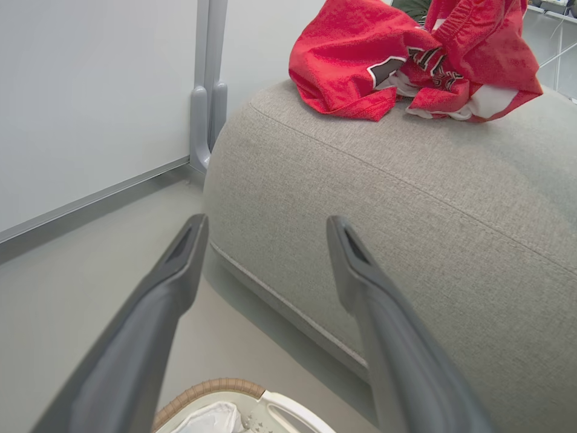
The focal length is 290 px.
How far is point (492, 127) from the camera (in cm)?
33.1
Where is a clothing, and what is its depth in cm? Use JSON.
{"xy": [348, 67], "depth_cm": 31.1}
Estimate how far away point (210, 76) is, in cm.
61.8
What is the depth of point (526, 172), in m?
0.27
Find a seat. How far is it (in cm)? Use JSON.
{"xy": [415, 212], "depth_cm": 26.3}
